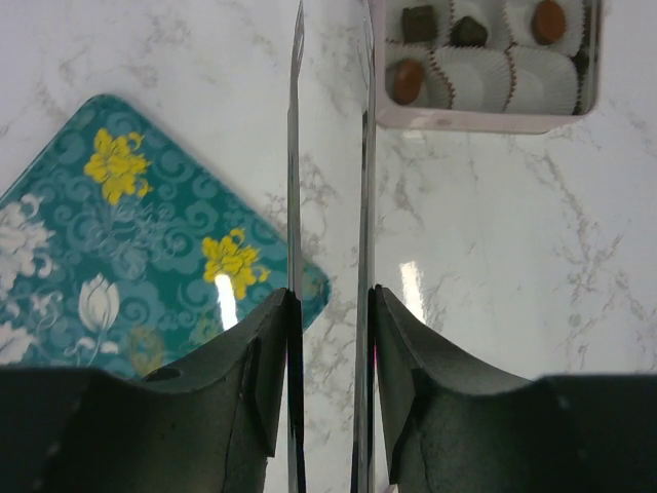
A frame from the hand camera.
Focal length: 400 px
Question: If the photo were rotated 360 degrees, which side would the teal flowered tray seen at (x=133, y=257) end up on, left or right?
A: right
B: left
Answer: B: left

Question: What sign is the teal flowered tray seen at (x=133, y=257)'s horizontal offset from centre if leftward counts as positive, positive or negative?
A: positive
B: negative
Answer: A: positive

